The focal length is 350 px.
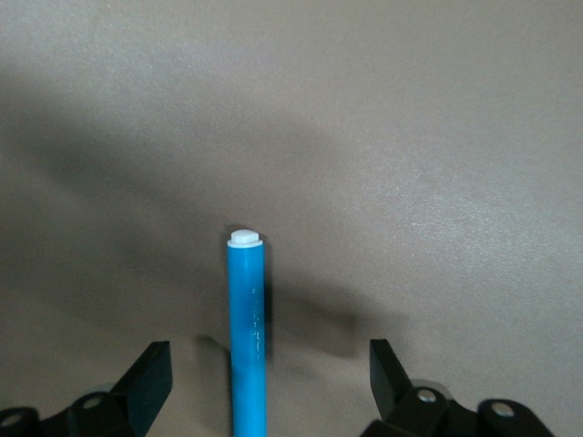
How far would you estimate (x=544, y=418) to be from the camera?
154 millimetres

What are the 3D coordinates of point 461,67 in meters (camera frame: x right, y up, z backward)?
(0.067, 0.061, -0.139)

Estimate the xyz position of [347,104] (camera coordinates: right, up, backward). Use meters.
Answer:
(0.022, 0.047, -0.143)

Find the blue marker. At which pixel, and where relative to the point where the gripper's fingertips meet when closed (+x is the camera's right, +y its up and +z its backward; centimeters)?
(248, 329), offset (-0.7, 1.6, 2.3)

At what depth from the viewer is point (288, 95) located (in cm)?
14.4

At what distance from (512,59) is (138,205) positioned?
165mm

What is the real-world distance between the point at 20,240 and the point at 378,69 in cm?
17.4

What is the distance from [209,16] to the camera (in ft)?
0.469

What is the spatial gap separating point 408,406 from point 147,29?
0.553ft

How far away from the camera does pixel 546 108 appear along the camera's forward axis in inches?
5.46

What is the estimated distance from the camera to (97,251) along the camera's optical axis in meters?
0.158

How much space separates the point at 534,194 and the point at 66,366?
0.222 metres

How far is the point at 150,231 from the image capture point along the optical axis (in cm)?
15.5

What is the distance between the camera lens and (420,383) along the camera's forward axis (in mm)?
156

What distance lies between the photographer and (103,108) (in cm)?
15.0
